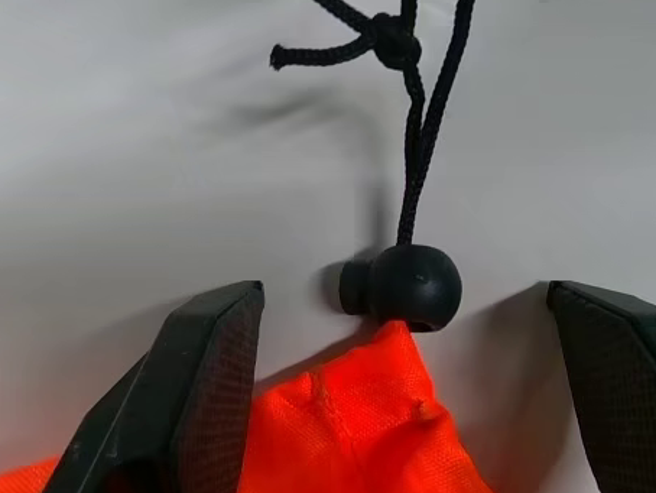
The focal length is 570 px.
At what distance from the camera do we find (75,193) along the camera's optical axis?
0.109 m

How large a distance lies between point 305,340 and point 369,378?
0.041ft

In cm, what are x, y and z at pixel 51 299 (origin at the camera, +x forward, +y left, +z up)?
(10.1, 4.8, -0.9)

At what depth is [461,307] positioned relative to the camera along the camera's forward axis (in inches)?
3.93

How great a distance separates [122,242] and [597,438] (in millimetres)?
86

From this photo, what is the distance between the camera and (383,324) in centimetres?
9.6

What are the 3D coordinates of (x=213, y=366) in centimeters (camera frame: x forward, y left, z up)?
(7.4, 1.5, -1.5)

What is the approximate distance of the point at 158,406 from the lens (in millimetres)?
64

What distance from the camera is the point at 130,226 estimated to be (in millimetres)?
106

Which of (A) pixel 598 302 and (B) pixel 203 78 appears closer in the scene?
(A) pixel 598 302

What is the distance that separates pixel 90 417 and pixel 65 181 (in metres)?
0.059

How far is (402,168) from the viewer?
0.349 feet

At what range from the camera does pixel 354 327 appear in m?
0.098

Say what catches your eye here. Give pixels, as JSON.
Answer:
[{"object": "black cord stopper", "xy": [400, 284]}]

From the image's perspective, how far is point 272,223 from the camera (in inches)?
4.16

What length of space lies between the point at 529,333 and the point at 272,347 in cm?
4.5
